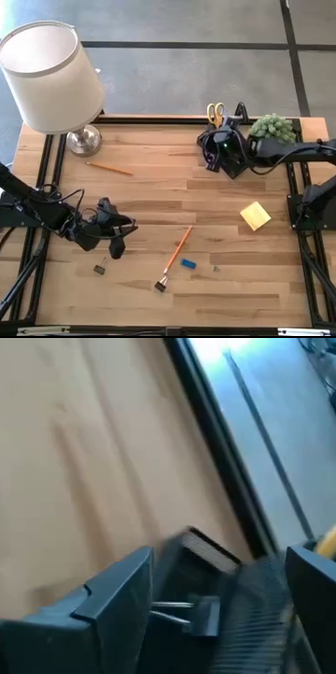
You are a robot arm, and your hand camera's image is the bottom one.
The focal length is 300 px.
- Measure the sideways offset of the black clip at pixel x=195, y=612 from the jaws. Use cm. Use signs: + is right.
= -1.1
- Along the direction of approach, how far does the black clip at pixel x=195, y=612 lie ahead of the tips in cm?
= 7.5
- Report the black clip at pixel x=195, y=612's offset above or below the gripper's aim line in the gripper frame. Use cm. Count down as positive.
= +8.7
